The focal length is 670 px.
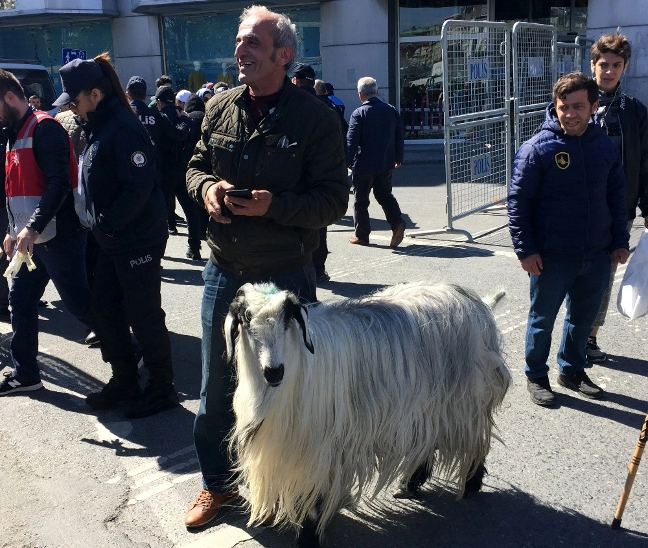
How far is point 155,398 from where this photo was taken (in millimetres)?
4445

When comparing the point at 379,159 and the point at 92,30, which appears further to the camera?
the point at 92,30

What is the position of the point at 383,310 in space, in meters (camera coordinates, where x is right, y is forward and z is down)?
(0.28, 3.12, 0.17)

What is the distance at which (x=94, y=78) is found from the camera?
401 centimetres

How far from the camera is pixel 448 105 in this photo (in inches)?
329

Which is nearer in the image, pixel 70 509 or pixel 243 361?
pixel 243 361

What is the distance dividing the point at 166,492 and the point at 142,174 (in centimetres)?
187

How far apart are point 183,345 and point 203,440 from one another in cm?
244

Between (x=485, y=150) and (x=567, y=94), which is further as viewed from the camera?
(x=485, y=150)

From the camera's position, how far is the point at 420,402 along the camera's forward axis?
306 centimetres

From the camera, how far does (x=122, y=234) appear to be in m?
4.14

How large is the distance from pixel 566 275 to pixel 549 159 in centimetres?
73

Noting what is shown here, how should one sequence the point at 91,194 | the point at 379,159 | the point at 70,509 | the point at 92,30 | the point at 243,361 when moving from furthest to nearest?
1. the point at 92,30
2. the point at 379,159
3. the point at 91,194
4. the point at 70,509
5. the point at 243,361

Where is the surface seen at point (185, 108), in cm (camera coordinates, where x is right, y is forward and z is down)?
(-202, 972, -242)

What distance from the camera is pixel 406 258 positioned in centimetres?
805

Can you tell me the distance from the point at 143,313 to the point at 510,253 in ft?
16.7

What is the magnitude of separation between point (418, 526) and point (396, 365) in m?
0.83

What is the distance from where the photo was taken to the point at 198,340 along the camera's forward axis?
5.76 meters

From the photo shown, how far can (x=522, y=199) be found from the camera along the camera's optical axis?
4.17 meters

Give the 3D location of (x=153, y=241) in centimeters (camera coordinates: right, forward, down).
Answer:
(-109, 427, -21)

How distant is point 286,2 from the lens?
18141mm

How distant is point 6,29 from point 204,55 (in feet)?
25.9

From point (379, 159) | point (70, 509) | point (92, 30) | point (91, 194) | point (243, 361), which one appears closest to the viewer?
point (243, 361)
